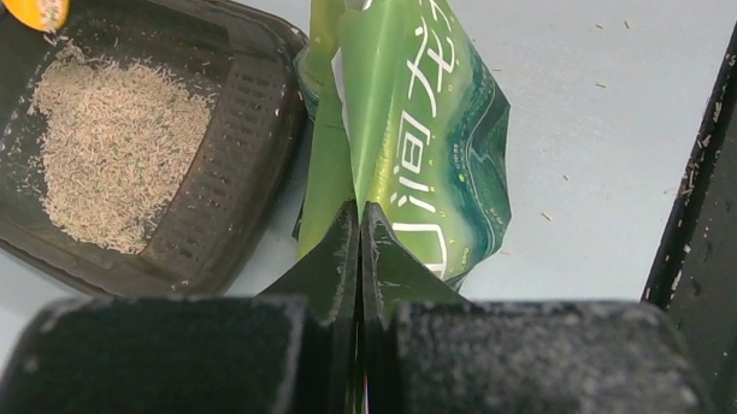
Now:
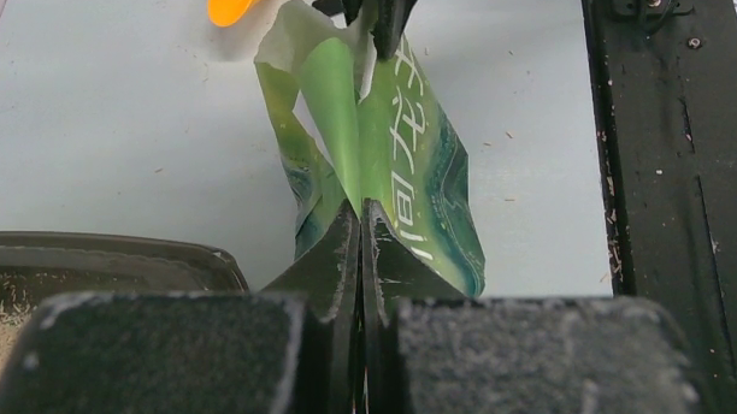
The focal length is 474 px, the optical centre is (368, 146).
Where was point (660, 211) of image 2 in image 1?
out of view
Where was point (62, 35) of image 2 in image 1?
out of view
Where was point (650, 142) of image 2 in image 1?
out of view
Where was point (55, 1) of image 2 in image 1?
out of view
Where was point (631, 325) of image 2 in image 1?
on the gripper
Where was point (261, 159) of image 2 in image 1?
out of view
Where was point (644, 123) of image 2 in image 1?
out of view
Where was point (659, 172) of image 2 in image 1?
out of view
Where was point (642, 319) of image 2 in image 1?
on the gripper
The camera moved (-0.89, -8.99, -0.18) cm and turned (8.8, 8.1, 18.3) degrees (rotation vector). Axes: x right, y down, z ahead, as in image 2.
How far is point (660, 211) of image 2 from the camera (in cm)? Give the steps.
Match in image 1: out of view, so can't triangulate
Depth by eye ~ 38.9 cm
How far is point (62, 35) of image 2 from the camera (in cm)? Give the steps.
Match in image 1: out of view, so can't triangulate
Depth by eye ~ 57.3 cm
